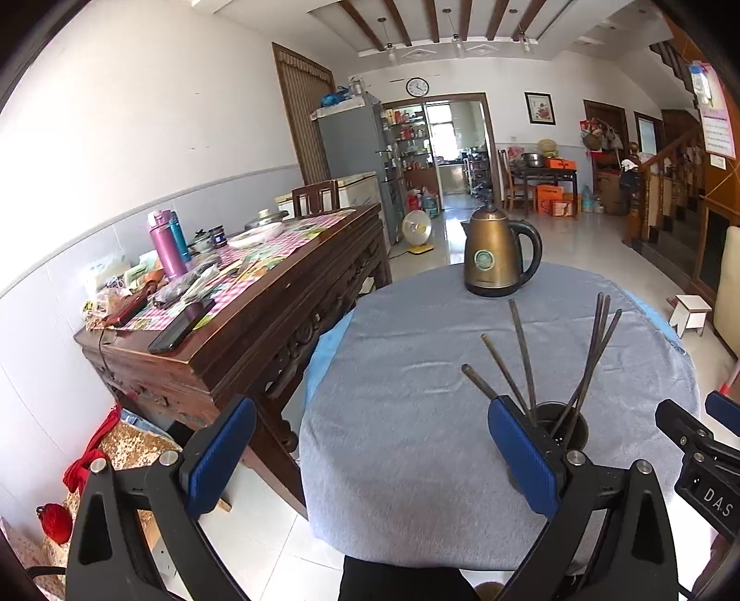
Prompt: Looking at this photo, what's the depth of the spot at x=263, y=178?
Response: approximately 1.91 m

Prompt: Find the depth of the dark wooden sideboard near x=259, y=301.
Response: approximately 0.45 m

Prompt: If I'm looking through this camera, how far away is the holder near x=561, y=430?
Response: approximately 0.25 m

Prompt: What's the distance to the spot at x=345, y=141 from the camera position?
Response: approximately 2.68 m

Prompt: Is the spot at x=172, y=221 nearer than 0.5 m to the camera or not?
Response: no

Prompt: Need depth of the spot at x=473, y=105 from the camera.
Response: approximately 3.42 m

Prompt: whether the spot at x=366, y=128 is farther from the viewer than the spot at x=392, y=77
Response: no

